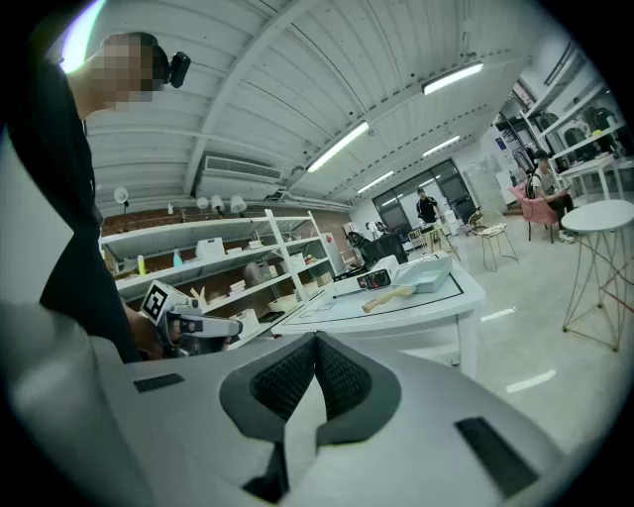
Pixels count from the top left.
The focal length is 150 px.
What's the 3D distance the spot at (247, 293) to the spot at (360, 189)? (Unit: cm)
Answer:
439 cm.
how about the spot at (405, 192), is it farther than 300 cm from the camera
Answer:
Yes.
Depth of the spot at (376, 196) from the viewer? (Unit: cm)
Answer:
531 cm.
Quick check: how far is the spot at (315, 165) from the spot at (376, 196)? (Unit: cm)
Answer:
392 cm.
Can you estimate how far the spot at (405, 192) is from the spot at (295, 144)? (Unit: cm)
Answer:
443 cm.
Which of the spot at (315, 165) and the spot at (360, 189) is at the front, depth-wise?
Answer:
The spot at (315, 165).
